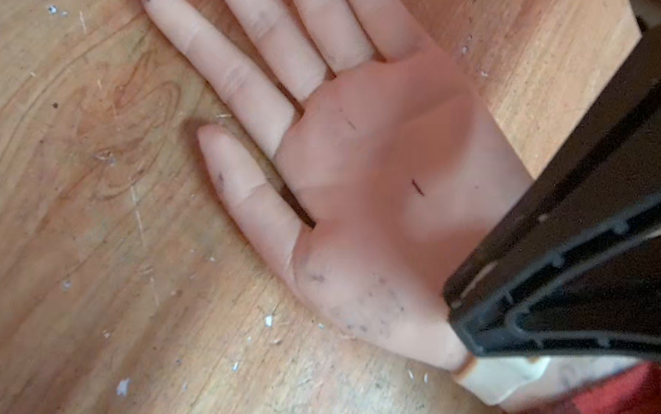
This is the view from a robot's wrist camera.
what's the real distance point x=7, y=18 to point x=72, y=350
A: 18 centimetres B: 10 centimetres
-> B
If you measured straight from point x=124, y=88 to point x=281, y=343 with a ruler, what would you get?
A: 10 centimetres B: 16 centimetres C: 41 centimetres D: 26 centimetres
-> A
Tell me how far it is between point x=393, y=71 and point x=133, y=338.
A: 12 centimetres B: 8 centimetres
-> A
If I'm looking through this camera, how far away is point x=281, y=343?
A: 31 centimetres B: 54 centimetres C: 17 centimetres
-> C
